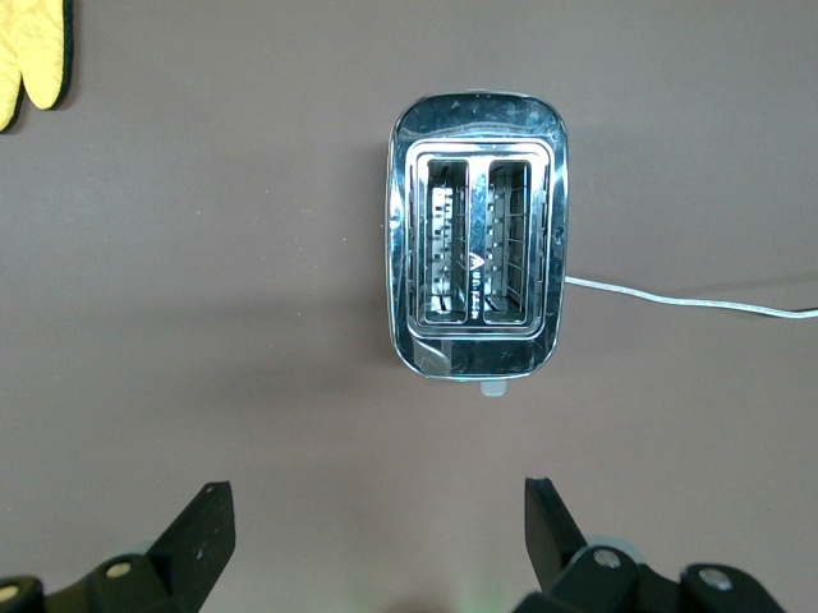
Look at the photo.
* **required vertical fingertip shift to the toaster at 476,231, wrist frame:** 4 in up
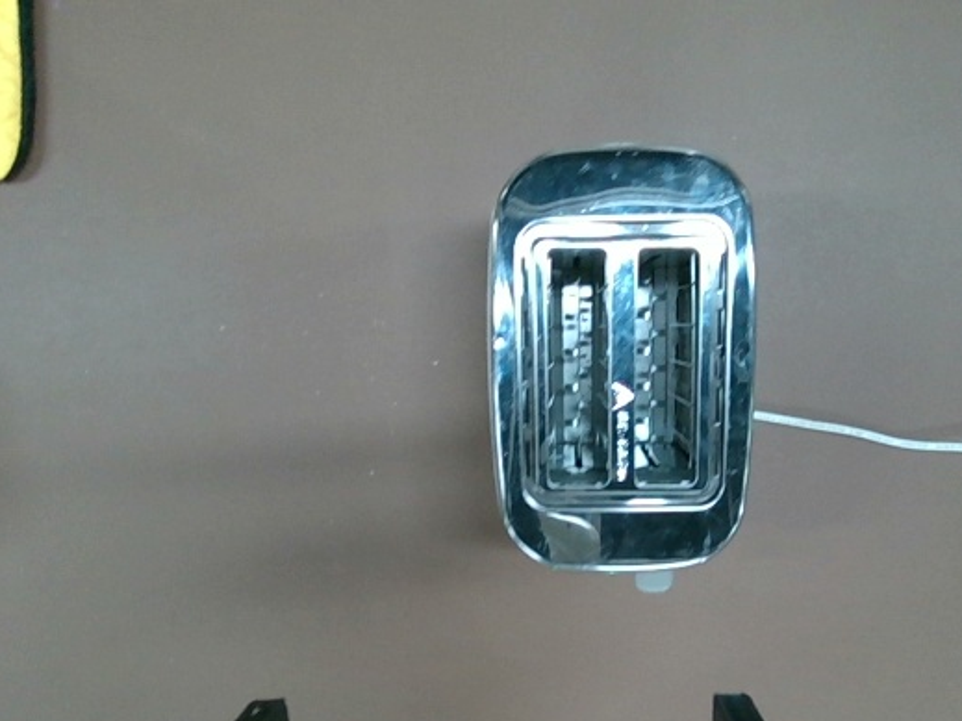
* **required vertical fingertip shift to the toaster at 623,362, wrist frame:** 3 in up
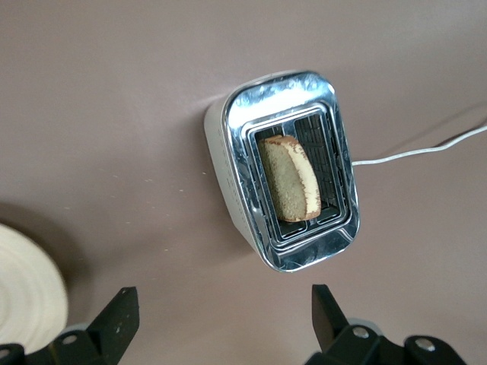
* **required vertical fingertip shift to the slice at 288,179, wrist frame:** 2 in up
